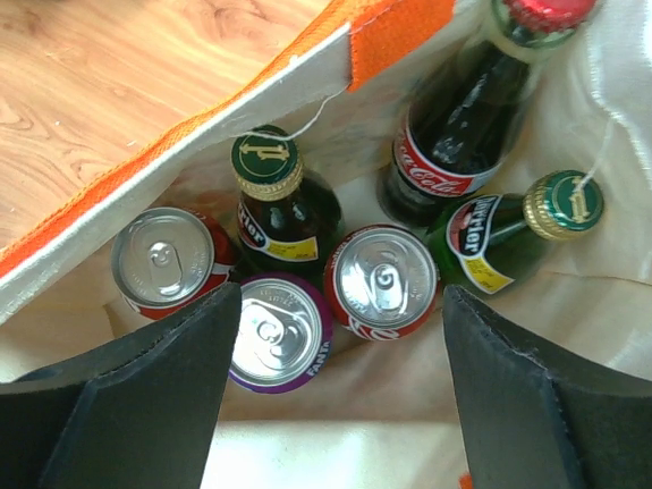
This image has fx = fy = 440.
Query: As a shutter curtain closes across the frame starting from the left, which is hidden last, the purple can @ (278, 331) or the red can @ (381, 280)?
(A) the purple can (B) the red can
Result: B
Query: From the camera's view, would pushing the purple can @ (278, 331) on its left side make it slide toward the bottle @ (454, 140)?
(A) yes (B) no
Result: A
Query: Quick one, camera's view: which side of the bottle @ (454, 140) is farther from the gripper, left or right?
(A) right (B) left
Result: A
